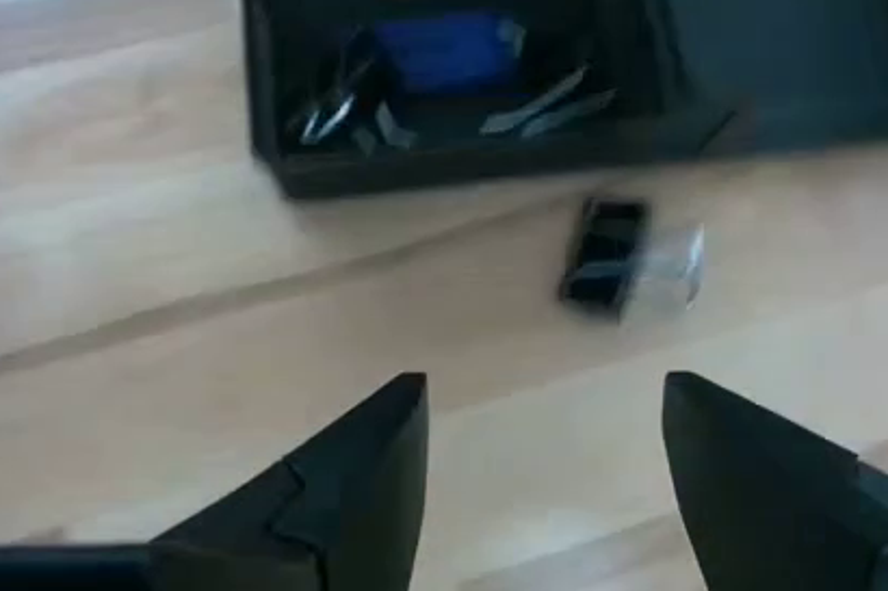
- For the shortest reach from an image edge to the organizer at 798,16, should the arm enter from the left or right edge?
- right
- To centre the organizer at 798,16 in the shot, which way should the camera pan, left or right?
- right
